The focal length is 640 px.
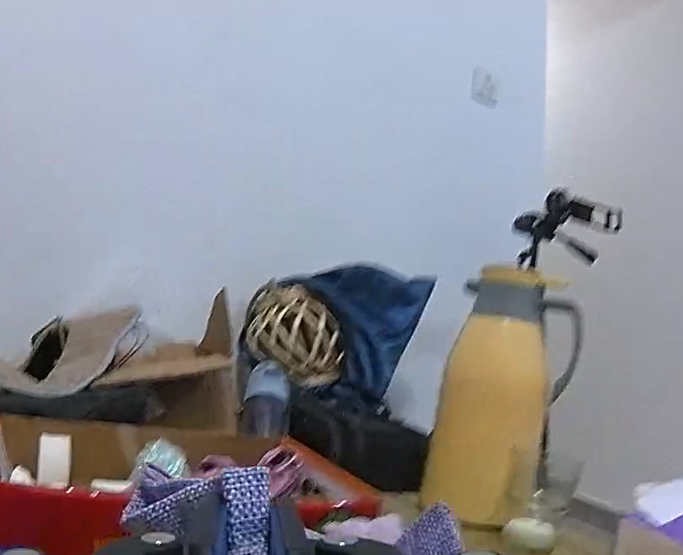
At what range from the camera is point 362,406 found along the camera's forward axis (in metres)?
1.172

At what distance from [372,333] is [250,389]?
337 millimetres

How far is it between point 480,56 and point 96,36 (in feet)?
3.228

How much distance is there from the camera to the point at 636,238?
246.8 cm

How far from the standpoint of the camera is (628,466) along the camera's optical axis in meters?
2.287

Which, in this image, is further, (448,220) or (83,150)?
(448,220)

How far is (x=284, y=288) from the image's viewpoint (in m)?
1.243

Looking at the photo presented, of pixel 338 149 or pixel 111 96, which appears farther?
pixel 338 149

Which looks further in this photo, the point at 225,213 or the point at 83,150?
the point at 225,213

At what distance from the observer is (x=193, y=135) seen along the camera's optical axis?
4.150 ft

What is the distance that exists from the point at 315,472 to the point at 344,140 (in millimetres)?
957

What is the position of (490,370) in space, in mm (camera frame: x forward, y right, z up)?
(714, 173, -103)

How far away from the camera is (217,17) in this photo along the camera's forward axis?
1291 mm

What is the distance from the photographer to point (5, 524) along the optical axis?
1.219 feet

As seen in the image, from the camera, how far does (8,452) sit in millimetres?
564

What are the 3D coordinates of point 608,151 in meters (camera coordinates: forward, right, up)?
(2.653, 1.205, 0.587)

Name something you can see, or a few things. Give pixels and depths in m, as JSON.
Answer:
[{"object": "purple cloth", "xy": [245, 533], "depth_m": 0.134}]

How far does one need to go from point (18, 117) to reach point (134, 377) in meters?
0.650
